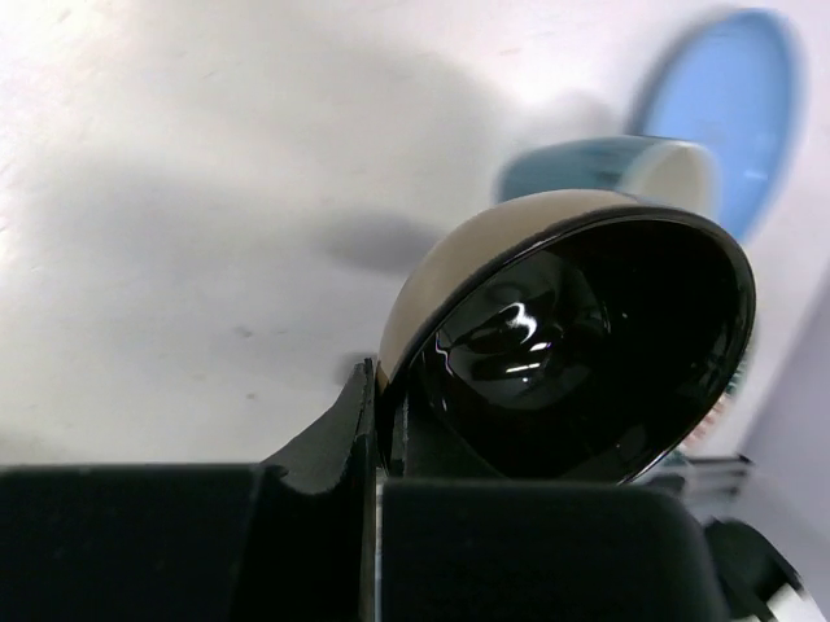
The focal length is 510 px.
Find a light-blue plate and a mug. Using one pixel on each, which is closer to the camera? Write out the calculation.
Light-blue plate: pixel (724, 93), depth ≈ 40.2 cm
Mug: pixel (664, 171), depth ≈ 27.0 cm
Comparison: 27.0 < 40.2
Answer: mug
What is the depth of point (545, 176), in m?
0.288
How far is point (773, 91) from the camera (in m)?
0.419
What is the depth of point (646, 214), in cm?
11.4
